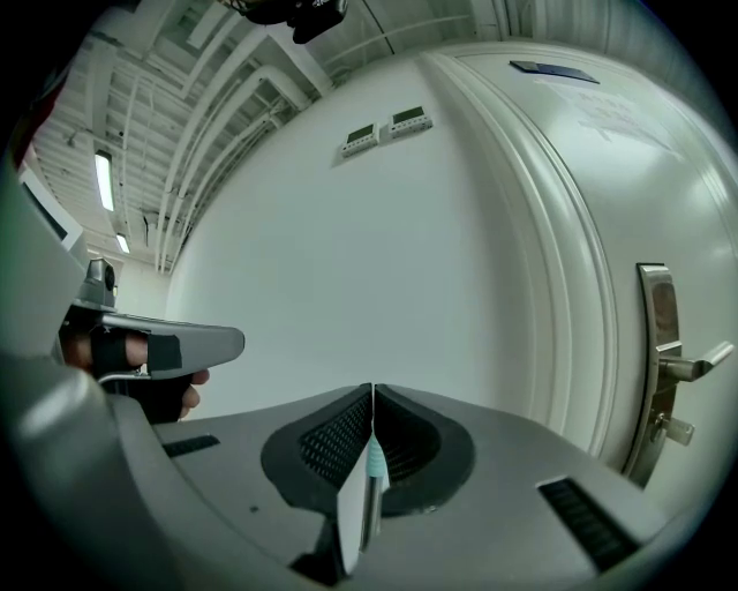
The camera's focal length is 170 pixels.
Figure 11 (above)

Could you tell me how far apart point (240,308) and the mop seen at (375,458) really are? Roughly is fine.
18 inches.
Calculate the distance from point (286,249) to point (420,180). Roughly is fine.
11 inches.
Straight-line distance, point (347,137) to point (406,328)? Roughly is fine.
18 inches.
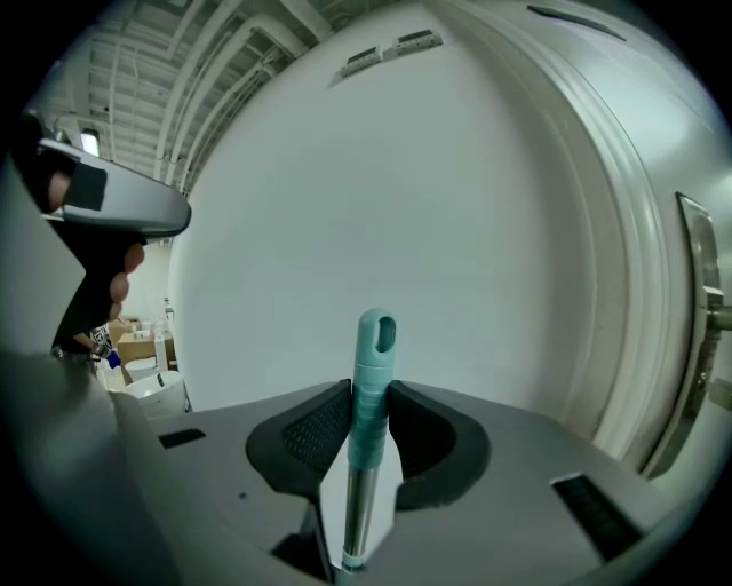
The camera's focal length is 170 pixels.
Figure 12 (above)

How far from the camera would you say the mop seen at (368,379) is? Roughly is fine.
4 inches.
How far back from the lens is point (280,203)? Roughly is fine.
9 inches.
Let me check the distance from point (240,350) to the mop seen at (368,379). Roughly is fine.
13 inches.
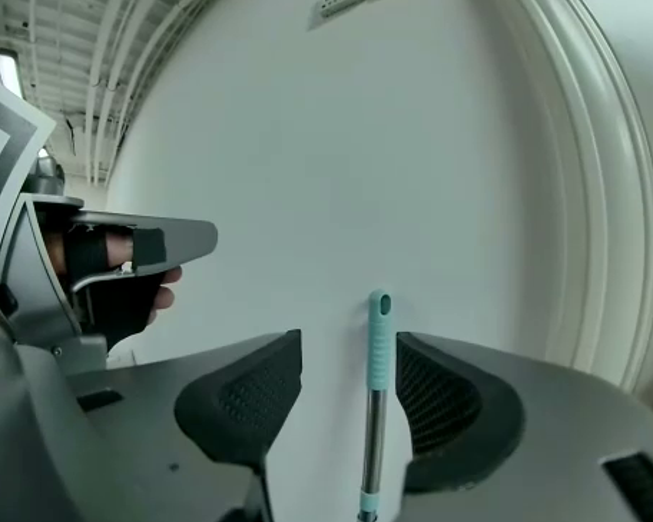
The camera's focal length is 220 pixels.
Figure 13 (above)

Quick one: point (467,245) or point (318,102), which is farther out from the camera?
Point (318,102).
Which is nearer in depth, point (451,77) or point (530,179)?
Point (530,179).
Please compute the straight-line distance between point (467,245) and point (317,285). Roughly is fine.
7 inches.
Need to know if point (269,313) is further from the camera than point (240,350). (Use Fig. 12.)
No.
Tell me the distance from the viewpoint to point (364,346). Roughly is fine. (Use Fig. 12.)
4 inches.
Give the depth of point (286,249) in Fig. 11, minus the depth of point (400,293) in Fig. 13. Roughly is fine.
5 inches.
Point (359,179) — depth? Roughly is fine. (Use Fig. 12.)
7 inches.
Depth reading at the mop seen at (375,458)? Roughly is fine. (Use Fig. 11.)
7 inches.
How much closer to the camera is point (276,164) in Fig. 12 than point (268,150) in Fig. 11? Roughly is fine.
17 inches.
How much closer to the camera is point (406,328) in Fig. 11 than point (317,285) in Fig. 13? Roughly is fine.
3 inches.
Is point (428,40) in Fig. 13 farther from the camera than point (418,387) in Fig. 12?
Yes.
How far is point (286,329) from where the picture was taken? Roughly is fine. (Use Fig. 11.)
12 inches.
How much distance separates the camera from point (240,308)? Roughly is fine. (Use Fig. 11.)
16 inches.
